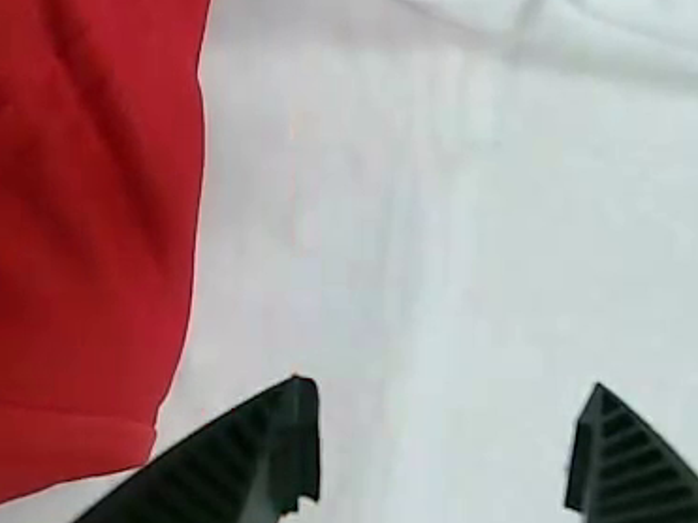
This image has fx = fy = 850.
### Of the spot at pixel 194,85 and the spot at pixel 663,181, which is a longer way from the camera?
The spot at pixel 663,181.

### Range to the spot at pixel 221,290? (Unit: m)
0.199m.

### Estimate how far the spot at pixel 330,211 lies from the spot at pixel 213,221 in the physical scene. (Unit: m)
0.027m.

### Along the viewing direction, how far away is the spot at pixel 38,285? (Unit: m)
0.162m.

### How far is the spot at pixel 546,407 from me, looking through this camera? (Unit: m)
0.212m.

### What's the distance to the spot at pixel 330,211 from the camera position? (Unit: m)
0.202m.

